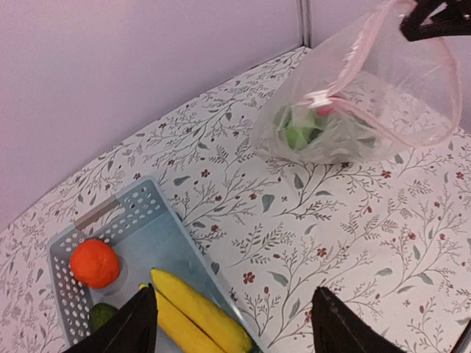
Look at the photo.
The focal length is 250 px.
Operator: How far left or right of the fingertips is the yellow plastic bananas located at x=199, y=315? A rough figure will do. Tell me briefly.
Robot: Close to 40 millimeters left.
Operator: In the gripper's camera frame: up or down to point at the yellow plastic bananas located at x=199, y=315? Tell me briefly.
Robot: Needs to go down.
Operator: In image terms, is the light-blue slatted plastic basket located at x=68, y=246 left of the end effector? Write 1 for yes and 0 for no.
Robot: 1
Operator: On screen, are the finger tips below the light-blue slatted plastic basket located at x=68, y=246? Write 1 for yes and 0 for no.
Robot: 1.
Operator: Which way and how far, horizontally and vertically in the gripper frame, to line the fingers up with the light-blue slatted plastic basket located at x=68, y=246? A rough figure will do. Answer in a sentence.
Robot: You'd move 257 millimeters left and 154 millimeters down.
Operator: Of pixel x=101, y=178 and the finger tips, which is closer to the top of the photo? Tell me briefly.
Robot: Pixel x=101, y=178 is closer to the top edge than the finger tips.
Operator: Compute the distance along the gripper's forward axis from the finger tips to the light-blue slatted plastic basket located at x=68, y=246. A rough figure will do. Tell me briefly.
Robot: Approximately 179 millimeters.
